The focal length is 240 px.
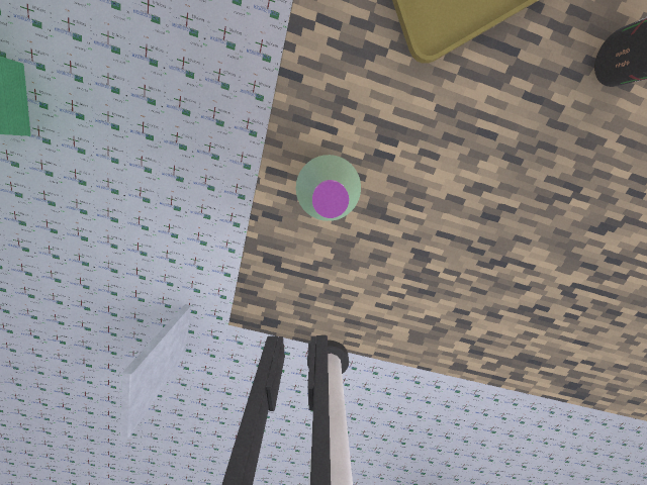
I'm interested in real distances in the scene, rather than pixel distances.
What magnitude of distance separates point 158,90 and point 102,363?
5.983 feet

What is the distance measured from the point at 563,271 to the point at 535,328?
13.6 centimetres

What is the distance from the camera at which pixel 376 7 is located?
13.03 inches

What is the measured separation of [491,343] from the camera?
1.727ft

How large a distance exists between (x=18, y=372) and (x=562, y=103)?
3.08m

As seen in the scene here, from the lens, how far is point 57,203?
1317mm

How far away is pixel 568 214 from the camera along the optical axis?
1.414 feet

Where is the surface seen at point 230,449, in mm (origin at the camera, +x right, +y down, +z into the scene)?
(-768, 1716, 2013)

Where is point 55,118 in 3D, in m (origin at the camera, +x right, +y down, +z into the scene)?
(-1.304, -0.602, 1.179)

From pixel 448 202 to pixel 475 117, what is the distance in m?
0.13

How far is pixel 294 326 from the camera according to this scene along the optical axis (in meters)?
0.51

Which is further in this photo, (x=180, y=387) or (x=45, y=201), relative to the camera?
(x=180, y=387)

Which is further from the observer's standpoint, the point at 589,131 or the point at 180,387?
the point at 180,387

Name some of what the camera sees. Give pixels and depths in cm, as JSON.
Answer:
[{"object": "bottle", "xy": [329, 191], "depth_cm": 19.4}]

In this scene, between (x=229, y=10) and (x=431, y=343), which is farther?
(x=229, y=10)

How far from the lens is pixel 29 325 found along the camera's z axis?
1584mm

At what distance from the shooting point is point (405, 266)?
46.3cm

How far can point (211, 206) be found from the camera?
4.360 ft
